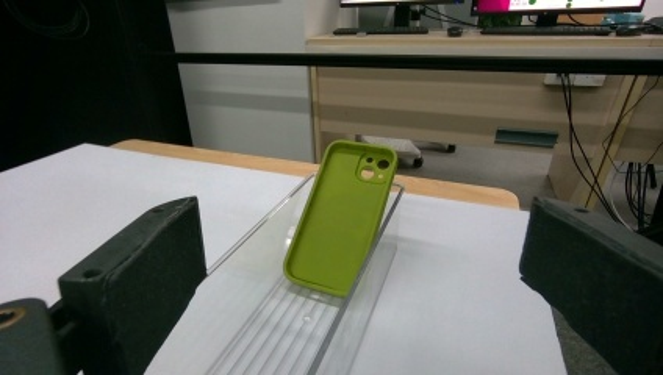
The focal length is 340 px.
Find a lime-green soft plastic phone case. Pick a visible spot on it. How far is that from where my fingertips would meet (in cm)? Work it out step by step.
Where the fingertips would meet: pixel (357, 206), depth ≈ 11.2 cm
Lime-green soft plastic phone case: pixel (344, 210), depth ≈ 32.9 cm
Forward = object depth − fingertip depth = 32.9 − 11.2 = 21.7 cm
Right of the fingertips ≈ 0.5 cm
Down from the fingertips ≈ 1.6 cm
Distance = √(forward² + right² + down²) = √(21.7² + 0.5² + 1.6²) = 21.8 cm
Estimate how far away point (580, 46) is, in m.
1.11
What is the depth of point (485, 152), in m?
2.20
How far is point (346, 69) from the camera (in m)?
1.48
